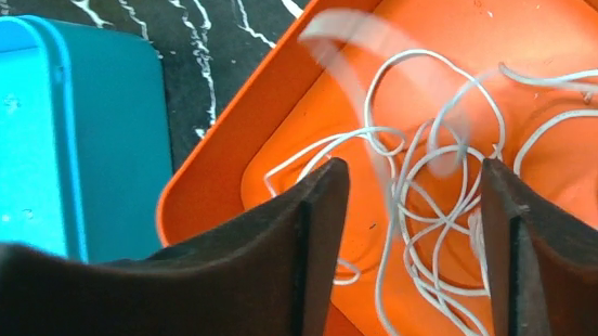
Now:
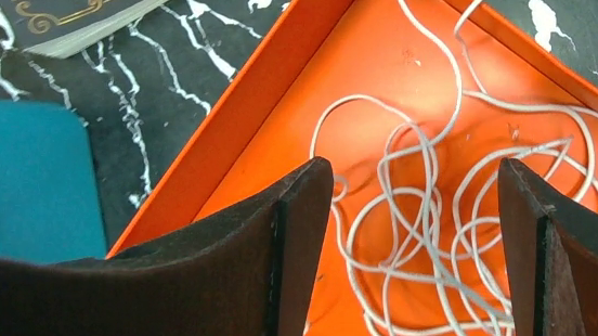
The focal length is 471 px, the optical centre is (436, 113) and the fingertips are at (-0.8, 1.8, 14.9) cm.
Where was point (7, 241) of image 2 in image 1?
[85, 160]
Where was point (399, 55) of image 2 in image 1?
[470, 6]
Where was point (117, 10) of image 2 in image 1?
out of view
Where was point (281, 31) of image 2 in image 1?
out of view
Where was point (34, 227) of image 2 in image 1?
[109, 149]
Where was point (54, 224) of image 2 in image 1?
[127, 149]
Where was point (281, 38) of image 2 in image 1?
out of view
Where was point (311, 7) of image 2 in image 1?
out of view
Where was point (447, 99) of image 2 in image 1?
[517, 56]
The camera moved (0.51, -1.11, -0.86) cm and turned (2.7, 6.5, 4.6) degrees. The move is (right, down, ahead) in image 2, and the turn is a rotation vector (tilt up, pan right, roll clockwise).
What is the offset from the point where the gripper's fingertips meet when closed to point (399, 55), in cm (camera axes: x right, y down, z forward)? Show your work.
Same point in image 1: (470, 6)
Lens distortion: small
Without the rotation = (470, 6) rotated by (-2.7, -6.5, -4.6) degrees = (409, 29)
Parallax in y = 29 - 55 = -26 px
Pixels from centre = 29 - 113 = -84 px
Depth = (focal length * move down - pixels from centre * move ahead) / parallax = (471 * (-1.11) - (-84) * (-0.86)) / (-26) = (-522.81 - 72.24) / (-26) = -595.05 / (-26) = 22.9 cm
Right of the camera = (x - centre x) * depth / focal length = (399 - 436) * 22.9 / 471 = -1.8 cm
Down from the camera = (y - centre y) * depth / focal length = (55 - 113) * 22.9 / 471 = -2.8 cm
Offset = (right, down, depth) - fingertips = (-1.8, -2.8, 22.9) - (-0.8, 1.8, 14.9) = (-1.0, -4.6, 8.0) cm
Is that point where the fingertips would close? no
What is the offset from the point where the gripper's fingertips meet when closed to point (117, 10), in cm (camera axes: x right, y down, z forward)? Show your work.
Same point in image 1: out of view, so can't triangulate
Depth: about 22.3 cm
Right of the camera: about -15.3 cm
Down from the camera: about -4.9 cm
Offset = (right, down, depth) - fingertips = (-15.3, -4.9, 22.3) - (-0.8, 1.8, 14.9) = (-14.5, -6.7, 7.4) cm
Is that point where the fingertips would close? no
